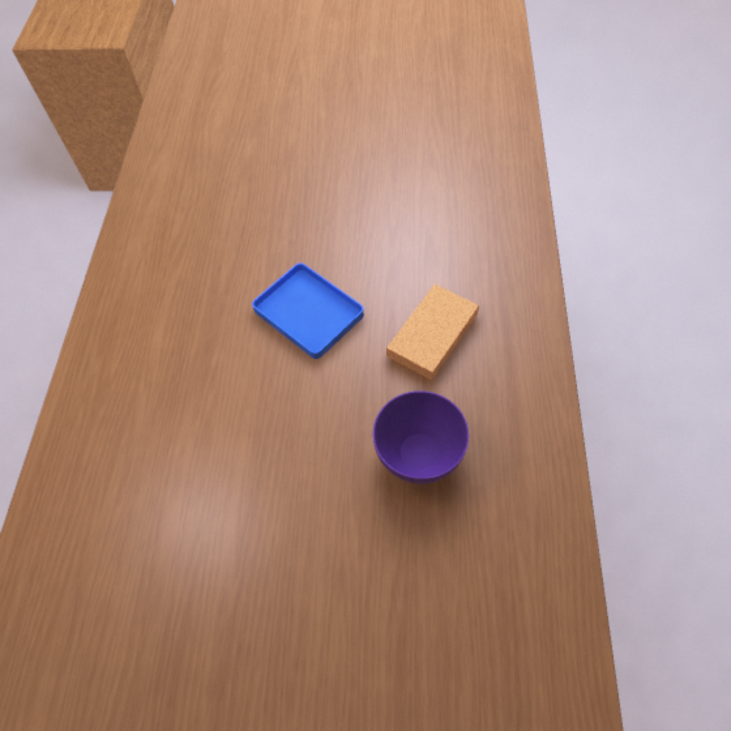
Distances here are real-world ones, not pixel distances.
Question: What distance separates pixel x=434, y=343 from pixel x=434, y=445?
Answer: 15.2 cm.

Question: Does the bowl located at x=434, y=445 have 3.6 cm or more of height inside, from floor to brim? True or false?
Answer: True.

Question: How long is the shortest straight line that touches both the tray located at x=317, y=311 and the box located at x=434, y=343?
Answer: 6.8 cm.

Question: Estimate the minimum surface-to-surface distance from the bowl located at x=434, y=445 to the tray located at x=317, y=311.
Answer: 15.0 cm.

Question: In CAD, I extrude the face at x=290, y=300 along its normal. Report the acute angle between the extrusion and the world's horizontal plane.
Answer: 90°.

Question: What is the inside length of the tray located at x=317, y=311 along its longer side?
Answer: 13.7 cm.

